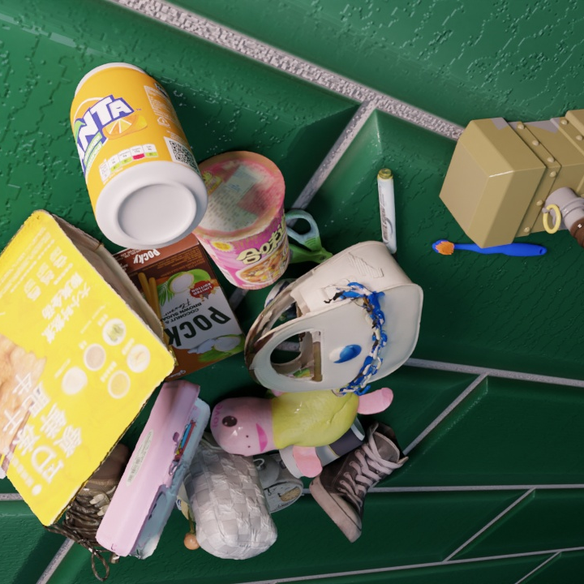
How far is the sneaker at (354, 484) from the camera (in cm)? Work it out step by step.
Edges: (395, 435), (322, 509)
Actual size across the line of sight ≈ 15.0 cm
Size in the image = √((395 − 322)² + (509 − 435)²) = 104 px
Focal length ≈ 740 px
Depth = focal length × actual size / size in the image = 740 × 15.0 / 104 = 106.7 cm
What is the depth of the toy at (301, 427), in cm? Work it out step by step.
Edges: (211, 412), (389, 405)
Actual size across the line of sight ≈ 23.0 cm
Size in the image = √((389 − 211)² + (412 − 405)²) = 178 px
Depth = focal length × actual size / size in the image = 740 × 23.0 / 178 = 95.6 cm
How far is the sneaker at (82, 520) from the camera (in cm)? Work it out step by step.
Edges: (126, 445), (51, 532)
Actual size across the line of sight ≈ 13.7 cm
Size in the image = √((126 − 51)² + (532 − 445)²) = 115 px
Depth = focal length × actual size / size in the image = 740 × 13.7 / 115 = 88.2 cm
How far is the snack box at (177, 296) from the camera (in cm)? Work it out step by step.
Edges: (158, 248), (210, 364)
Actual size across the line of sight ≈ 13.4 cm
Size in the image = √((210 − 158)² + (364 − 248)²) = 127 px
Depth = focal length × actual size / size in the image = 740 × 13.4 / 127 = 78.1 cm
